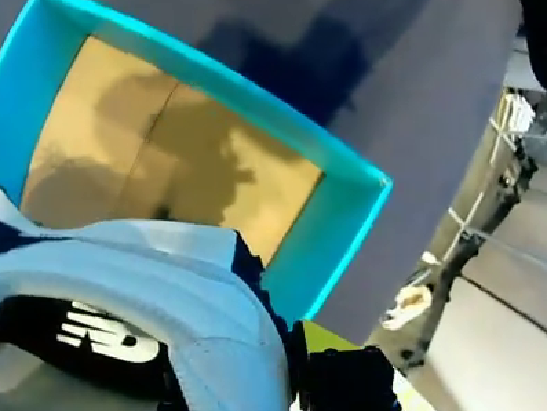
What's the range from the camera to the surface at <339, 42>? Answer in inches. The depth is 13.2 inches.
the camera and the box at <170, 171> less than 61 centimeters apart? yes
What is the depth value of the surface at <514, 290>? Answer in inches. Depth: 39.9 inches.
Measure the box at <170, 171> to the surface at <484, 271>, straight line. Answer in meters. I get 1.603 meters.
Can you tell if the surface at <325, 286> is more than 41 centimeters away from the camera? no
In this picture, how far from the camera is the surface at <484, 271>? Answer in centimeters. It's roughly 124.4 centimeters from the lens.
